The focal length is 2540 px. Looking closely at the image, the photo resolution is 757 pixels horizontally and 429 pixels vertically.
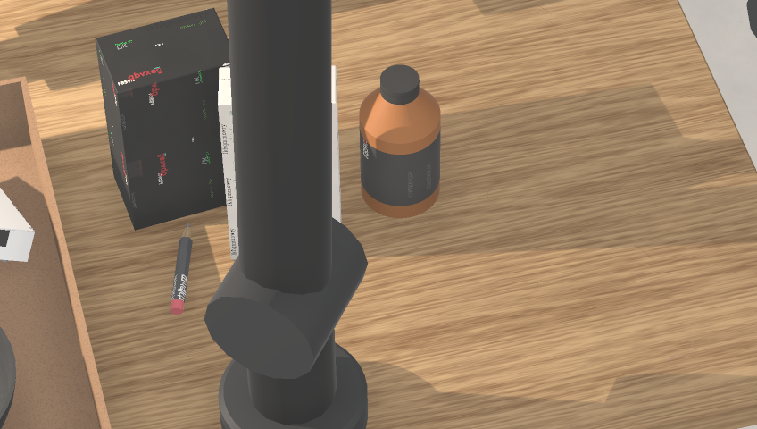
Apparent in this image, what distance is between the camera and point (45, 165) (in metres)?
1.952

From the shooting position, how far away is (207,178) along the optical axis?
199.1cm

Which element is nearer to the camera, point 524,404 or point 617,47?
point 524,404

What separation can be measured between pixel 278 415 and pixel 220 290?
13.4 cm

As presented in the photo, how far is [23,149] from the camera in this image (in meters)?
2.060

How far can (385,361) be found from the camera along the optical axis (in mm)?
1921

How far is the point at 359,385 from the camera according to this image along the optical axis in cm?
186.3

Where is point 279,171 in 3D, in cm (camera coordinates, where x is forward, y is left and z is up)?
(162.6, 6.3, 2.8)

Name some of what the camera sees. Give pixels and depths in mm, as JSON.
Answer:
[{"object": "pencil", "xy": [181, 273], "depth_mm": 1966}, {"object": "bottle", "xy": [400, 146], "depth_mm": 1947}]

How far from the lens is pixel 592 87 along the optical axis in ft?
6.898

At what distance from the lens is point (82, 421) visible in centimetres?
188.4

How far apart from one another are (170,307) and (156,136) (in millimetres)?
132

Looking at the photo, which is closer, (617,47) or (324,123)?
(324,123)

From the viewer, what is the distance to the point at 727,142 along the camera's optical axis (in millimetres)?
2061

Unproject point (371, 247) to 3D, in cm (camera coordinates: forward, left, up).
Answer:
(199.4, 0.5, -2.6)

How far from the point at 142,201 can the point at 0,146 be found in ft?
0.493

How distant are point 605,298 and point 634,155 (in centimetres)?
15.0

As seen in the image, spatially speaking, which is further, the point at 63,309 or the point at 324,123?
the point at 63,309
